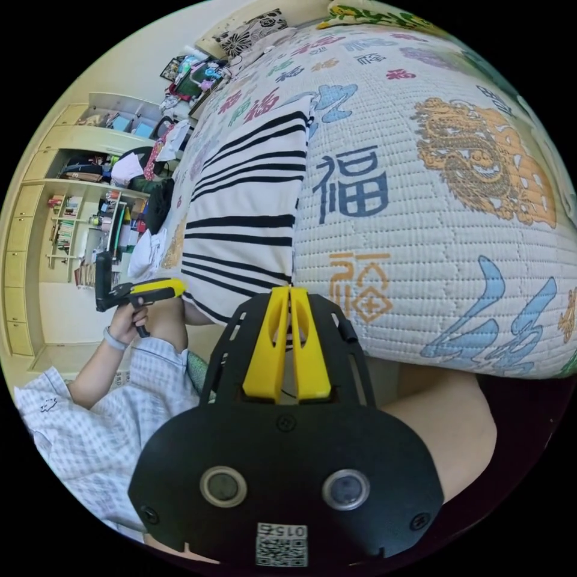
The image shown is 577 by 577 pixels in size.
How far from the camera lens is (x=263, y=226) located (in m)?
0.178

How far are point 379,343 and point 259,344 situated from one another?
11.1 cm

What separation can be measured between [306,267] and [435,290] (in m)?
0.112

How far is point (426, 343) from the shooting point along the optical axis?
0.105m

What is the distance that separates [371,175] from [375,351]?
16.0 centimetres

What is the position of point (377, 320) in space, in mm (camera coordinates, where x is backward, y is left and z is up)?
(-127, -73, -21)

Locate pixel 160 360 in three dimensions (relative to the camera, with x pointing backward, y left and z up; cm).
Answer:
(-30.7, 30.1, -15.6)

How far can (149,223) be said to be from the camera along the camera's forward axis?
1.902 feet

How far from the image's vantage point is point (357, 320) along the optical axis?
0.451 ft

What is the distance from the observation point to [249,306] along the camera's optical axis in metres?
0.099

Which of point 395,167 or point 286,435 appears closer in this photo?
point 286,435

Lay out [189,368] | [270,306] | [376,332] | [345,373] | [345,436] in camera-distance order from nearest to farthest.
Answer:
[345,436] → [345,373] → [270,306] → [376,332] → [189,368]

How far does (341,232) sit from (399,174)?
0.076 m

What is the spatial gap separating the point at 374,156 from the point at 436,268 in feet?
0.375

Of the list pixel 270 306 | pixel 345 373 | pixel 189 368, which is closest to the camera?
pixel 345 373

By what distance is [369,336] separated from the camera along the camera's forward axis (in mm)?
137

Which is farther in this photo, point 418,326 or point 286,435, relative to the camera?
point 418,326

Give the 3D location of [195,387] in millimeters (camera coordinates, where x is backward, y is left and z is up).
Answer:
(-316, 214, -213)

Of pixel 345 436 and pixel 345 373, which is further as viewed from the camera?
pixel 345 373

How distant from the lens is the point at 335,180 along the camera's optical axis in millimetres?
140

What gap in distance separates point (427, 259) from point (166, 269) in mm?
595

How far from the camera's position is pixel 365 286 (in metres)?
0.127

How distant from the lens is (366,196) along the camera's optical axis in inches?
4.82
